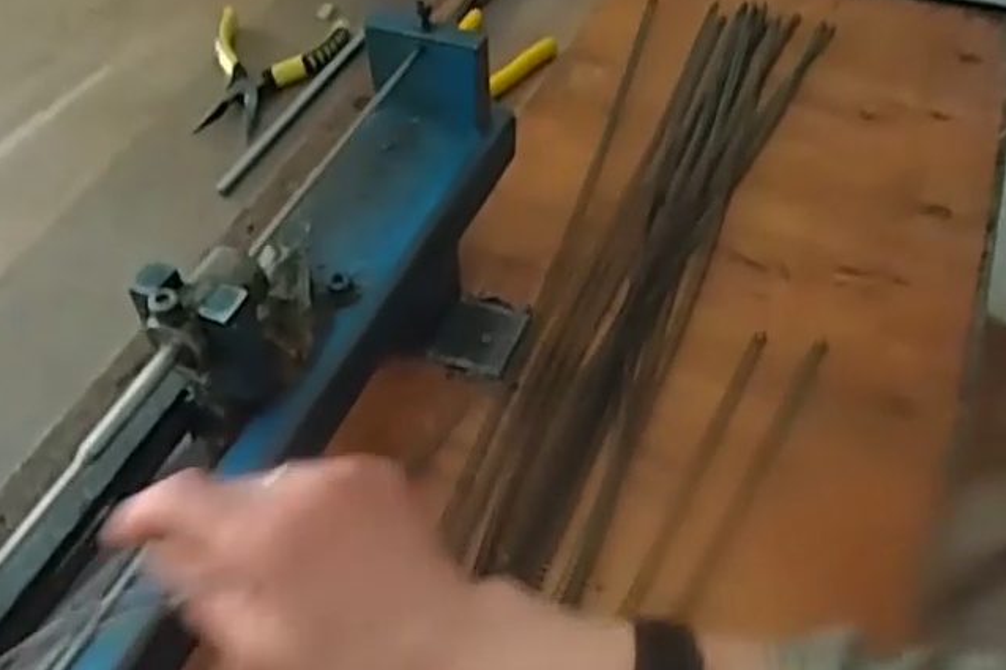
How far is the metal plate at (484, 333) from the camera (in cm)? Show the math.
Edges: (443, 319), (517, 350)
Actual span ~ 4.8 cm
Apparent span = sqrt((517 - 443)**2 + (350 - 319)**2) = 80 px
Focal length ~ 960 px
Depth = focal length * actual span / apparent span = 960 * 4.8 / 80 = 57.6 cm
